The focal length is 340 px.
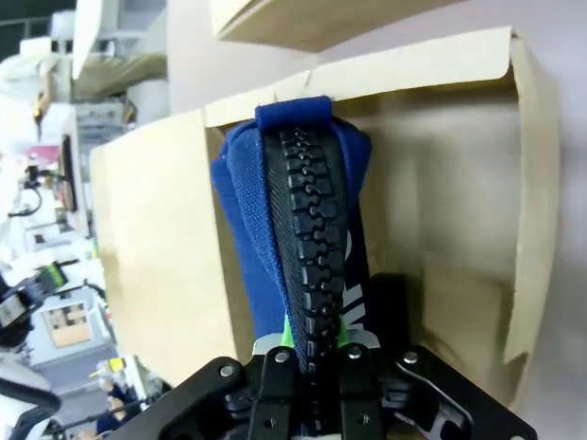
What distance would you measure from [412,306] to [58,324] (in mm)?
2682

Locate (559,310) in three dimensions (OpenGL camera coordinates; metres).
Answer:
(0.145, -0.048, -0.144)

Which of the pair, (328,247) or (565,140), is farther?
(565,140)

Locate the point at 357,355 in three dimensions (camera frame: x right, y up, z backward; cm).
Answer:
(2.0, -4.3, -10.4)

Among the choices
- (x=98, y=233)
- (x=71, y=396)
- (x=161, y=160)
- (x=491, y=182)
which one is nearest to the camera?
(x=491, y=182)

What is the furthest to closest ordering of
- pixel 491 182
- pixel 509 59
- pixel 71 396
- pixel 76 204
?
pixel 71 396 → pixel 76 204 → pixel 491 182 → pixel 509 59

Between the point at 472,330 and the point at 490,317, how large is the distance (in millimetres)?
16

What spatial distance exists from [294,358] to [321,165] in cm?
6.2

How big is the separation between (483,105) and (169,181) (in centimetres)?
21.8

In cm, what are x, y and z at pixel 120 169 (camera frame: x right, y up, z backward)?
(-16.4, 4.9, -29.9)

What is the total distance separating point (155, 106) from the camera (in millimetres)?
2665

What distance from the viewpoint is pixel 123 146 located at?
0.947 feet

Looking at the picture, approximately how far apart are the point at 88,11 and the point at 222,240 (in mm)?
1280

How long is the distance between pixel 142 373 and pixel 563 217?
2005 mm

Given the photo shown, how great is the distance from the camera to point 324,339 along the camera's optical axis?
10.0cm

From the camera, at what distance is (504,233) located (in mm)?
166

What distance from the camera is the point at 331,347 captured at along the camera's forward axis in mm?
101

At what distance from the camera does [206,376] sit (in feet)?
0.328

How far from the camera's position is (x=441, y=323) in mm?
204

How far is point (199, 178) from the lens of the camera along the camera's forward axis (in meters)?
0.227

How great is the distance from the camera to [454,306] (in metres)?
0.196

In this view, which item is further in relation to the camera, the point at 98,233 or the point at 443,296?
the point at 98,233

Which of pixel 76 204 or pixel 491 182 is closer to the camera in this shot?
pixel 491 182
